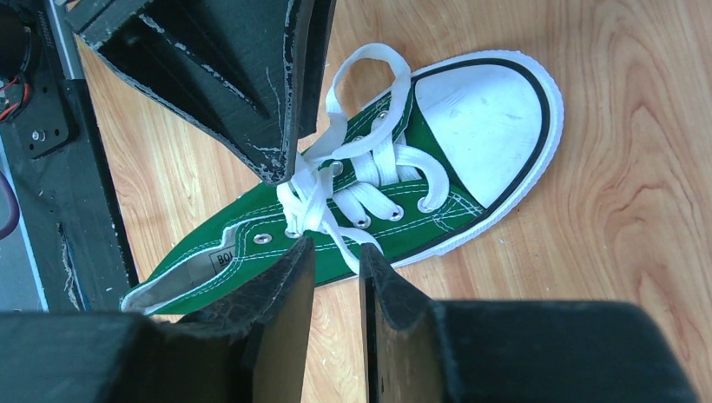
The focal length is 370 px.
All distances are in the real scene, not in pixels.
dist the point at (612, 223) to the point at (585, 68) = 0.081 m
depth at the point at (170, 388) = 0.042 m
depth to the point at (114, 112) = 0.312 m
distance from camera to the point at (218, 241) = 0.210 m
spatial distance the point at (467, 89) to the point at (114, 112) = 0.295 m
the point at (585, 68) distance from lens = 0.191 m
